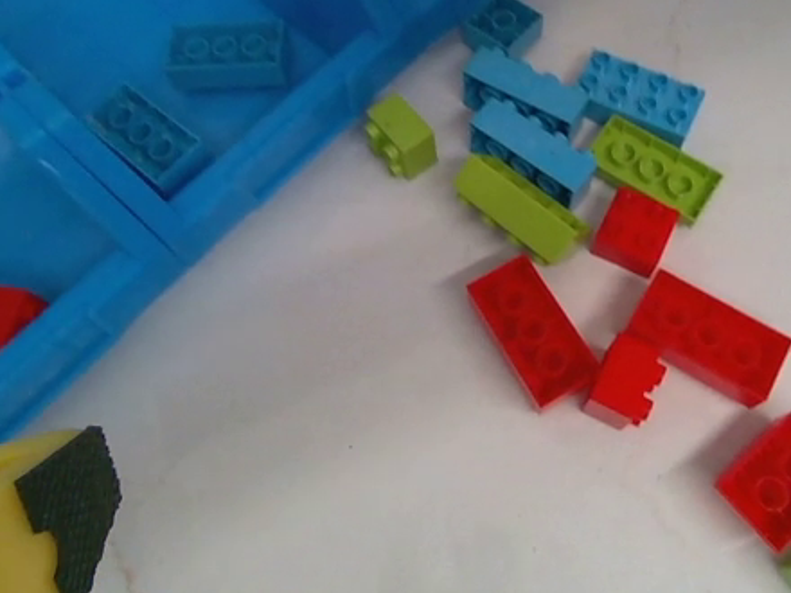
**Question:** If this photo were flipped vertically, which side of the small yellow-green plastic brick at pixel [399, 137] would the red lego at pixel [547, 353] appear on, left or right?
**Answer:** Right.

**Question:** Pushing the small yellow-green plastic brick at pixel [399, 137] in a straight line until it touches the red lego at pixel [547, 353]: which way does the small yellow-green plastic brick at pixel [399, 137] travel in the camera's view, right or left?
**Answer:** Right.

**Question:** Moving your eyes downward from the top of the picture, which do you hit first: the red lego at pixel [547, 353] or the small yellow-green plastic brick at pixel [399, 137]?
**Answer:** The small yellow-green plastic brick.

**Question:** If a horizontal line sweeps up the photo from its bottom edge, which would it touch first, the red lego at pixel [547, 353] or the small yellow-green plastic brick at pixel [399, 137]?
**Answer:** The red lego.

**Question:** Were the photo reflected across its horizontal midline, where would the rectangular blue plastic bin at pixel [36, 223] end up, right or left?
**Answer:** Left.

